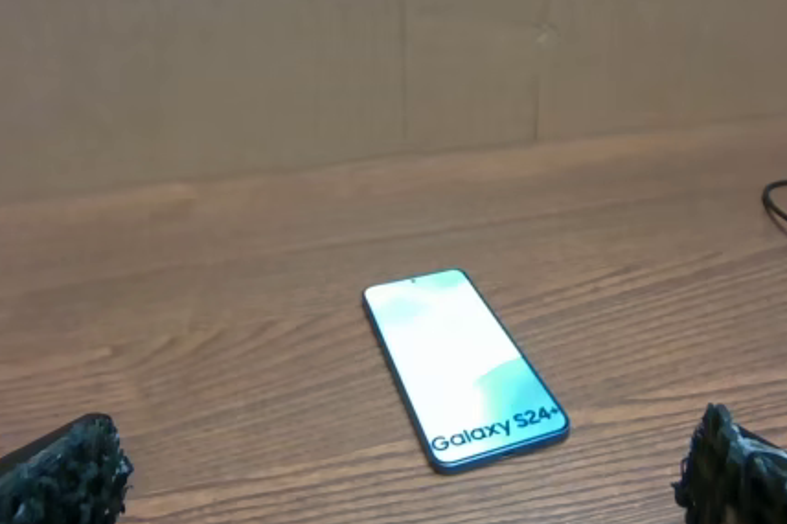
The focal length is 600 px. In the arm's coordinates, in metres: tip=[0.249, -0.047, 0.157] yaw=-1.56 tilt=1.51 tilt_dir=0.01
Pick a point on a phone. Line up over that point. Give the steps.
Phone: at (480, 401)
Where the gripper would land: below the image
Error right in the image: about 0.034 m
Error up in the image: about 0.169 m
Image right, in the arm's axes = (cos(yaw), sin(yaw)) = (cos(-1.56), sin(-1.56)) = (0.011, -1.000)
Image up, in the arm's axes = (-sin(yaw), cos(yaw)) = (1.000, 0.011)
Move = error right * image right + error up * image up = 0.034 * (0.011, -1.000) + 0.169 * (1.000, 0.011) = (0.169, -0.032) m
Target = tip + move = (0.249, -0.047) + (0.169, -0.032) = (0.418, -0.079) m
Length of the move = sqrt(0.169^2 + (-0.032)^2) = 0.172 m
Lined up before moving (within 0.02 m)? 0.172 >= 0.02, so no
